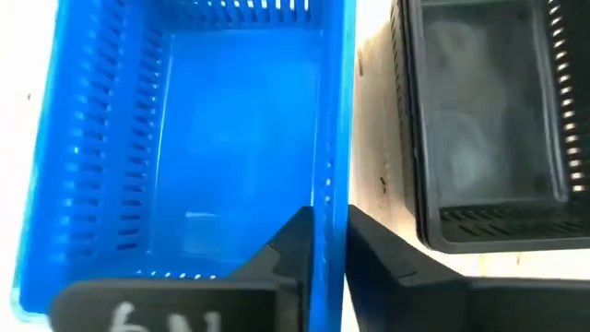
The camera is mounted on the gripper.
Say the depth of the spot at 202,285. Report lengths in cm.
approximately 3.5 centimeters
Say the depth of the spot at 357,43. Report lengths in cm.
approximately 19.4 centimeters
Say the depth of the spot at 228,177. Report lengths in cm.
approximately 17.1 centimeters
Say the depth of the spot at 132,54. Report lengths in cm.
approximately 15.5 centimeters
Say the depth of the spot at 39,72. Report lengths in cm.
approximately 18.7 centimeters
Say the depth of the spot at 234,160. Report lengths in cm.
approximately 17.2 centimeters
